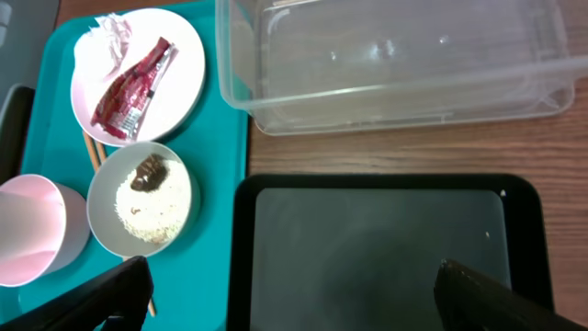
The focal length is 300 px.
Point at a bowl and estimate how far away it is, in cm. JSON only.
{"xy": [117, 240], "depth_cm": 32.1}
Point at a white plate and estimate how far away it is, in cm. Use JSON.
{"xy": [153, 23], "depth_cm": 38.3}
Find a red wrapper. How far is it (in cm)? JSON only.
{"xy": [123, 104], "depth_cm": 36.4}
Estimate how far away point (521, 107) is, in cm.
29.5
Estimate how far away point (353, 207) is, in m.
0.311
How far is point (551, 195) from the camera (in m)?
0.282
